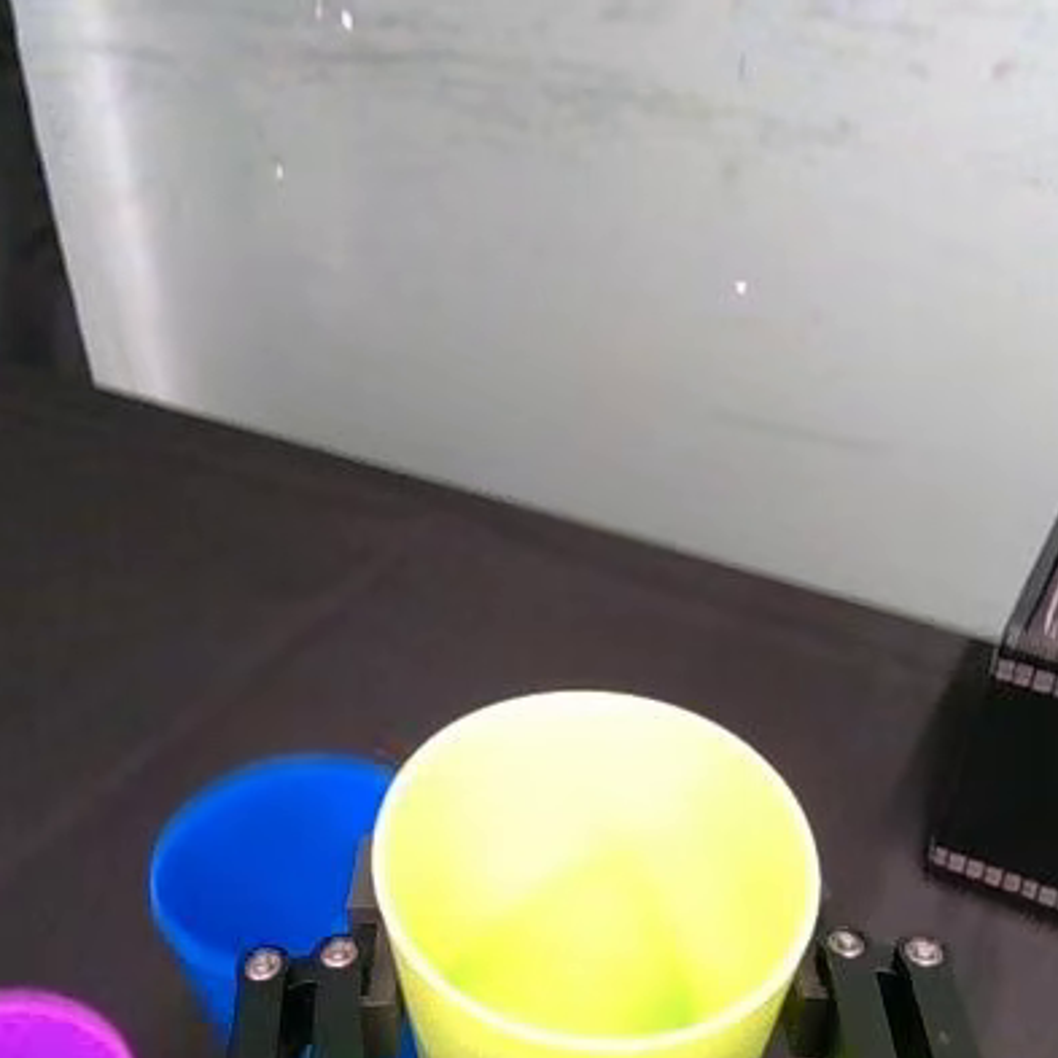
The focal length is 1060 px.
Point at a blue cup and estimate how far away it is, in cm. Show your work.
Pixel: (254, 857)
Opposite edges: (173, 949), (381, 765)
Span in the image = √((381 - 173)² + (949 - 765)²) = 278 px
Actual span ≈ 6.5 cm
Depth = focal length × actual span / span in the image = 1060 × 6.5 / 278 = 24.8 cm
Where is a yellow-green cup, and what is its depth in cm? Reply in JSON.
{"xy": [596, 870], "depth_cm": 18.6}
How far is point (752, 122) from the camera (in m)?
0.63
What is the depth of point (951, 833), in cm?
32.4
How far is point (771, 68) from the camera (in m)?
0.61
